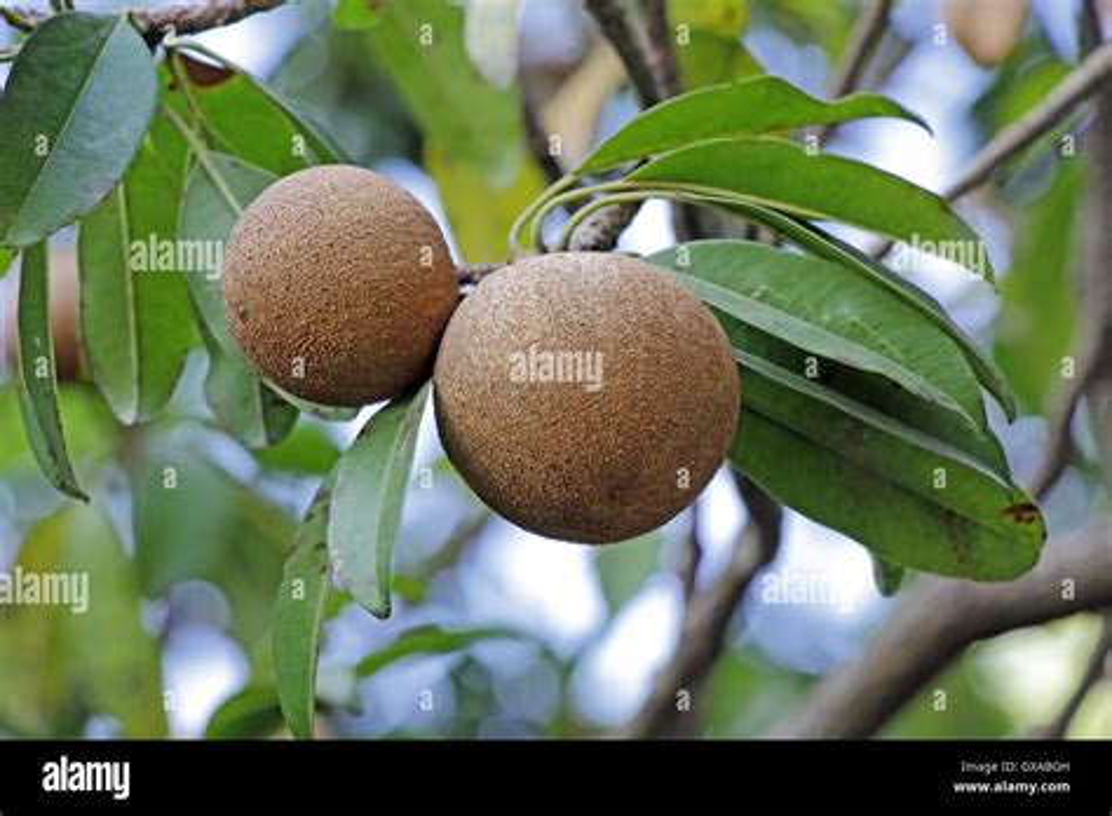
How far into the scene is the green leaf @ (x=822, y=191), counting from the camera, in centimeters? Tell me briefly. Its depth is about 58.7 cm.
